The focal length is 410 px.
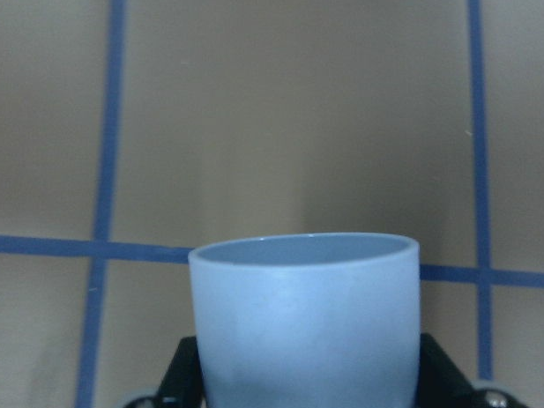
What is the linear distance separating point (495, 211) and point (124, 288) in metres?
0.230

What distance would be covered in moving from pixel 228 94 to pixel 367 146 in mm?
91

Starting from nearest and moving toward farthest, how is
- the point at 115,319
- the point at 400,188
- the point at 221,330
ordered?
the point at 221,330, the point at 115,319, the point at 400,188

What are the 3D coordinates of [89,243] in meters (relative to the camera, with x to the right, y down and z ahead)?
(-0.103, 0.022, 0.231)

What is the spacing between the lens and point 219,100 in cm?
24.6

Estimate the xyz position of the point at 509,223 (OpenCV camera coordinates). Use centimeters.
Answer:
(15.1, 1.2, 25.7)

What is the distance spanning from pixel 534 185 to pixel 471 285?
0.258 feet

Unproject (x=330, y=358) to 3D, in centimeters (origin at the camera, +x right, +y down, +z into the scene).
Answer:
(1.7, 4.6, 12.1)

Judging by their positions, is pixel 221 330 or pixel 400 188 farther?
pixel 400 188

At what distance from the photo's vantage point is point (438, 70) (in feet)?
0.859

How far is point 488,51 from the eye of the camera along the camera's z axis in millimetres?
267

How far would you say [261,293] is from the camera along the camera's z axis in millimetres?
120

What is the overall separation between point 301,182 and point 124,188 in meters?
0.104

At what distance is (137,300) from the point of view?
0.757ft

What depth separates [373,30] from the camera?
10.24 inches

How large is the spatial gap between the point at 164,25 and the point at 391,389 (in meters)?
0.230

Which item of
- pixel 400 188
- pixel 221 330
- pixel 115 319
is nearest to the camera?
pixel 221 330

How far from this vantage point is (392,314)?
0.417 feet

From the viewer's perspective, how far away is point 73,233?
0.758 feet

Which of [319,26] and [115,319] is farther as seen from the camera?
[319,26]

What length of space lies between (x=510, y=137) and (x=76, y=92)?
0.271 metres

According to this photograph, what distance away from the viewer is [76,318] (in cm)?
22.6

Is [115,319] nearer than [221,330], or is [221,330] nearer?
[221,330]
